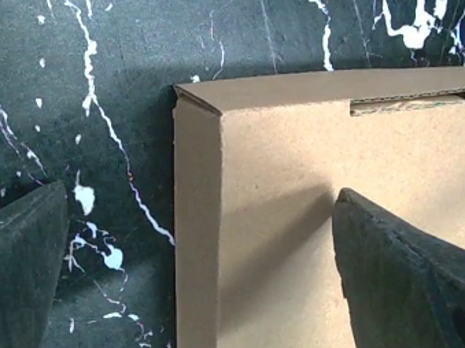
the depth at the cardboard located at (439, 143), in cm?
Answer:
16.6 centimetres.
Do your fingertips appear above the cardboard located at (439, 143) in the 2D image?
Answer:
No.
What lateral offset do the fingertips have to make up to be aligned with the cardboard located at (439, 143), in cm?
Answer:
Right 7.5 centimetres.
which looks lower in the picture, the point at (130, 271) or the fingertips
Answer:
The point at (130, 271).
